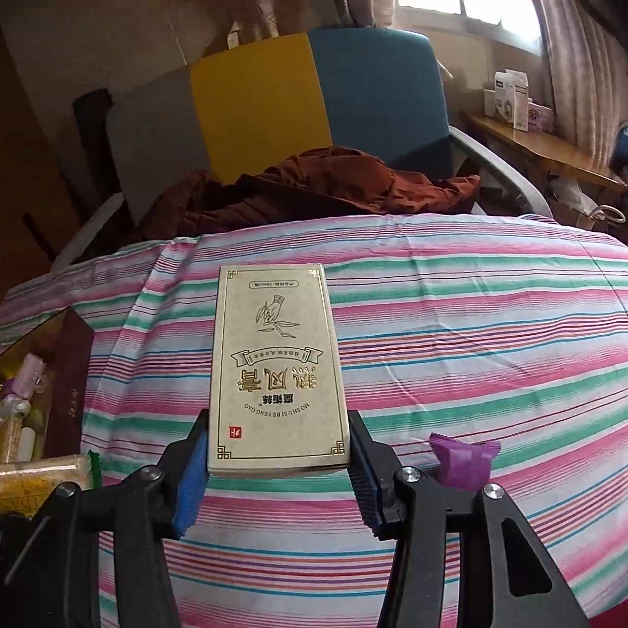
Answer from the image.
* **brown garment visible:** true
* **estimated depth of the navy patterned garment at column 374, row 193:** no navy patterned garment visible
* **the flat cream box at column 278, row 367 real width:** 5.2 centimetres
* **open box pixel:** column 70, row 382
